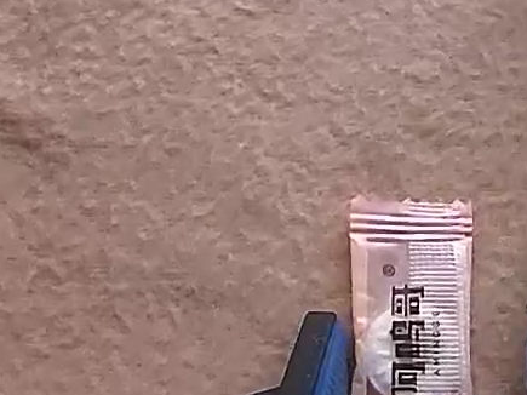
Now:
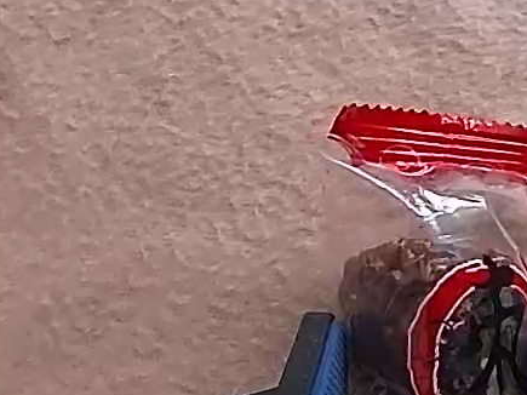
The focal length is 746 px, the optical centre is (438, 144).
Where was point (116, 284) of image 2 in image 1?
out of view
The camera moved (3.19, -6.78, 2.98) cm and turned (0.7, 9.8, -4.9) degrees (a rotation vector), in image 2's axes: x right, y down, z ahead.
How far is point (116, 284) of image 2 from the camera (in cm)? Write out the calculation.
Match in image 1: out of view, so can't triangulate
Depth ≈ 12.1 cm
